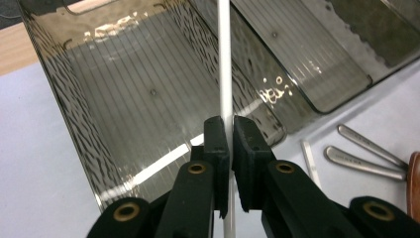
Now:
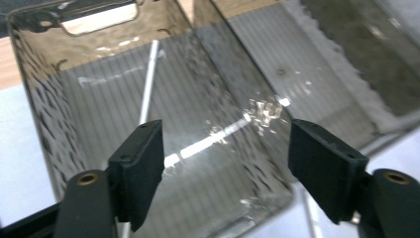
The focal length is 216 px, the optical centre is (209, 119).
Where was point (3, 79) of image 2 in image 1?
[17, 63]
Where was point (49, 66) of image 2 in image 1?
[57, 46]
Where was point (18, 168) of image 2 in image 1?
[40, 136]
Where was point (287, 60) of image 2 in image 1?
[281, 24]
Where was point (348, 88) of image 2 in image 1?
[341, 45]
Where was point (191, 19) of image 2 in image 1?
out of view
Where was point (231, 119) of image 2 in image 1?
hidden
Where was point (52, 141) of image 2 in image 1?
[67, 102]
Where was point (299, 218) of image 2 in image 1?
hidden
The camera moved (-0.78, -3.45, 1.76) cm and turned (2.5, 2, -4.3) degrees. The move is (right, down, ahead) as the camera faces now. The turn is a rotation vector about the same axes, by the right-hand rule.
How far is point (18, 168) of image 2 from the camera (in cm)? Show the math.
Match in image 1: (40, 136)
Lens distortion: small
Without the rotation = (40, 136) rotated by (-2.5, -2, 4.3) degrees = (26, 133)
Shift in y = 133 - 168 = -35 px
Pixels from centre = 133 - 119 = 14 px
Depth = (focal length · move down - pixels from centre · move ahead) / shift = (216 · (-3.45) - 14 · 1.76) / (-35) = (-745.2 - 24.64) / (-35) = -769.84 / (-35) = 22.0 cm
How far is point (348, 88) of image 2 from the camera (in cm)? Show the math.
Match in image 1: (341, 45)
Lens distortion: small
Without the rotation = (341, 45) rotated by (-2.5, -2, 4.3) degrees = (334, 66)
Shift in y = 66 - 88 = -22 px
Pixels from centre = 66 - 119 = -53 px
Depth = (focal length · move down - pixels from centre · move ahead) / shift = (216 · (-3.45) - (-53) · 1.76) / (-22) = (-745.2 - (-93.28)) / (-22) = -651.92 / (-22) = 29.6 cm
